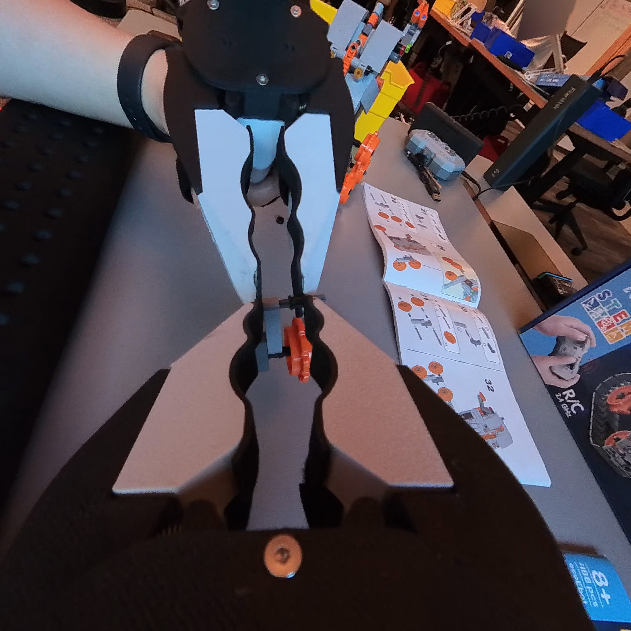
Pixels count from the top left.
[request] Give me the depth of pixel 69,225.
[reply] Around 20.1 centimeters.
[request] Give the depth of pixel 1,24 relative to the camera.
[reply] Around 21.5 centimeters.
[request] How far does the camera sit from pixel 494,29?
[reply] Around 237.3 centimeters.
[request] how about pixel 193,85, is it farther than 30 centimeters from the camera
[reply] No.
